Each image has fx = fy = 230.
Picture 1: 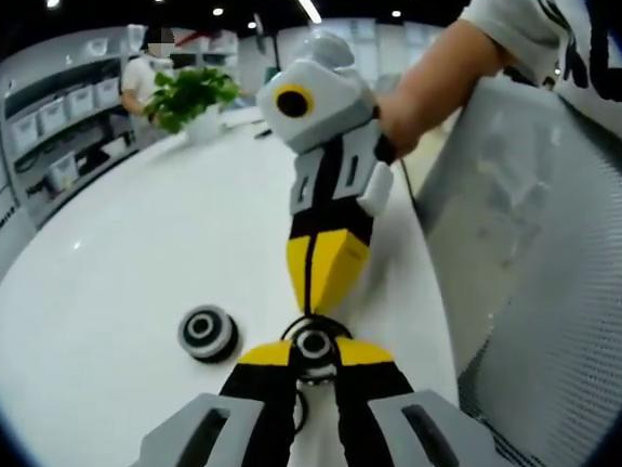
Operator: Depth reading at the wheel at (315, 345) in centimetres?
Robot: 12 centimeters or so.
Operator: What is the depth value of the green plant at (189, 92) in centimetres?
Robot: Close to 57 centimeters.
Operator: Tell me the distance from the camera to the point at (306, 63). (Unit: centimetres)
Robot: Roughly 12 centimeters from the viewpoint.
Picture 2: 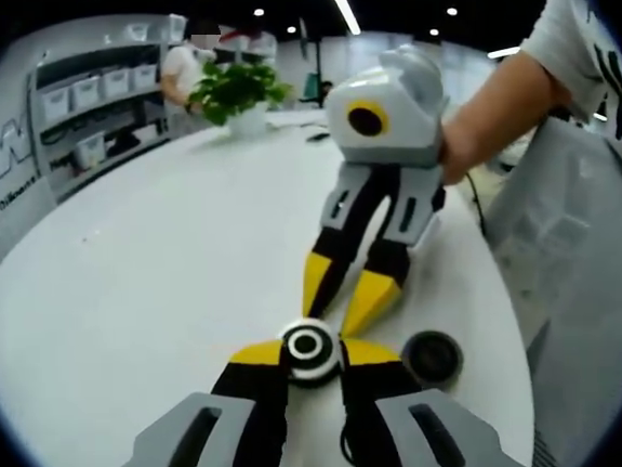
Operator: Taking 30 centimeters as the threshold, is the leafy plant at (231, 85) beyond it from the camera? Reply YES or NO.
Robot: YES.
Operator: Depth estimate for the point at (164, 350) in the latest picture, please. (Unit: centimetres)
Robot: 13 centimeters from the camera.
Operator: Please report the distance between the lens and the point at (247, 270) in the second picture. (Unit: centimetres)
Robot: 20 centimeters or so.
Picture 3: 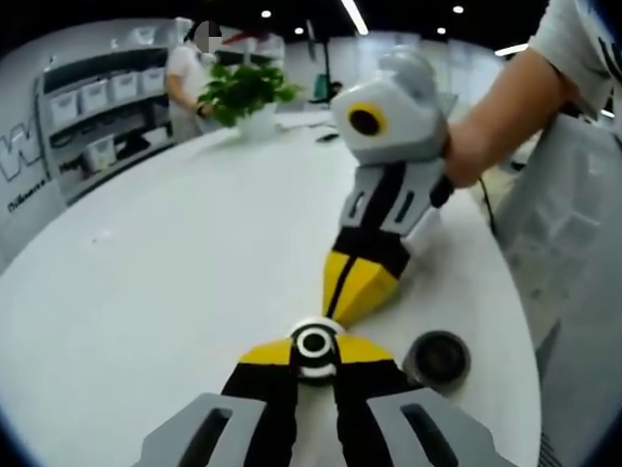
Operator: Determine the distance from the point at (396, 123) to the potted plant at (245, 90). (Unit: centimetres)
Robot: The distance is about 68 centimeters.
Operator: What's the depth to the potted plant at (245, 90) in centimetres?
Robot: Roughly 62 centimeters from the viewpoint.
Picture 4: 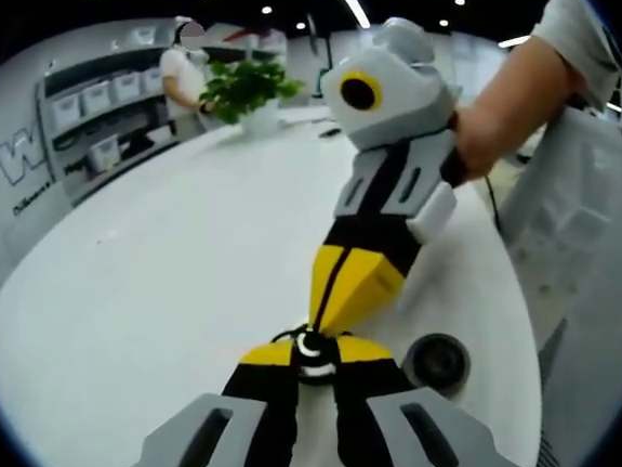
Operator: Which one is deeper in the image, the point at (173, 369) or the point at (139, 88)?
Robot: The point at (139, 88), I'd say.
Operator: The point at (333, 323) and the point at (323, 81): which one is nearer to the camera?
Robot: That would be the point at (333, 323).
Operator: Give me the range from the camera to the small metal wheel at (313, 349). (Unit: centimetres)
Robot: About 12 centimeters from the camera.
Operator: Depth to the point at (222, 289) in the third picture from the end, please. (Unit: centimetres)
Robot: Somewhere near 18 centimeters.
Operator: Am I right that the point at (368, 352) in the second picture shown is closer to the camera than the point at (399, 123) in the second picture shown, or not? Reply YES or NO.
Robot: YES.
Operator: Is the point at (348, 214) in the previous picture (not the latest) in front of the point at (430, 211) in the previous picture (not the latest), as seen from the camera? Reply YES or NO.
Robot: NO.
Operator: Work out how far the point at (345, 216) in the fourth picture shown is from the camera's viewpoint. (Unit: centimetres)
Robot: About 14 centimeters.
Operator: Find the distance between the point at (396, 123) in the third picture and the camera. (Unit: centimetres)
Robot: Looks like 13 centimeters.
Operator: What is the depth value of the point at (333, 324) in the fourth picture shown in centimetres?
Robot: It's roughly 10 centimeters from the lens.
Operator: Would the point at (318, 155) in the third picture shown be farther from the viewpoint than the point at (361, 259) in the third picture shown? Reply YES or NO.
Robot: YES.
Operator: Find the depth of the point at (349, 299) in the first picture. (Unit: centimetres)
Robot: That's 17 centimeters.
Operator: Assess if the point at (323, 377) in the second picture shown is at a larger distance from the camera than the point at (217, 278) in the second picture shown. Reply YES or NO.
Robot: NO.
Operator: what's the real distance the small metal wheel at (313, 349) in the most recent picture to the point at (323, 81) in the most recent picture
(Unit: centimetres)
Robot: It comes to 17 centimeters.
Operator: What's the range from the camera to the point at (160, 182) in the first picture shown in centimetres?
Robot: It's 44 centimeters away.
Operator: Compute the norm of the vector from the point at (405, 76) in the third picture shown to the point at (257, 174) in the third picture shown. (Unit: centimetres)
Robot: Straight line: 35 centimeters.
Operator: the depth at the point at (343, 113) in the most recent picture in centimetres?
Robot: Its depth is about 14 centimeters.
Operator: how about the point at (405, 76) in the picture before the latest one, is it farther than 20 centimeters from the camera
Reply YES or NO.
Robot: NO.
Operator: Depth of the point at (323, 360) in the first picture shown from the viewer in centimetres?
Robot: The point at (323, 360) in the first picture shown sits about 11 centimeters away.
